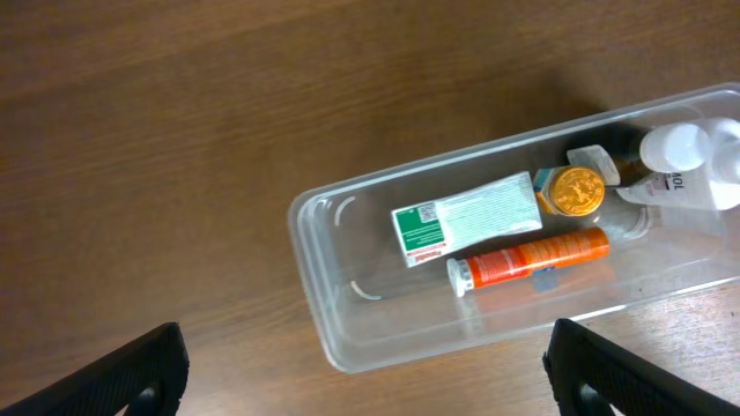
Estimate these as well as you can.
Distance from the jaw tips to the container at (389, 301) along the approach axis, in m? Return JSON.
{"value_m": 0.213}
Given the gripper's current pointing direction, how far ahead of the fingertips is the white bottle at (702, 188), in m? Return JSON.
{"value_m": 0.160}
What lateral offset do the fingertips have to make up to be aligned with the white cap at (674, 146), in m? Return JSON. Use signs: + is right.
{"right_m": 0.186}
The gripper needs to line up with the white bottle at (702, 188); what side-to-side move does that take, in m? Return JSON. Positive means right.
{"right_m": 0.224}
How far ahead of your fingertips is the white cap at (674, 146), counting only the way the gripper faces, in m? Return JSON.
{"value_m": 0.150}
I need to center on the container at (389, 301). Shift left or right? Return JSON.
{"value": "right"}
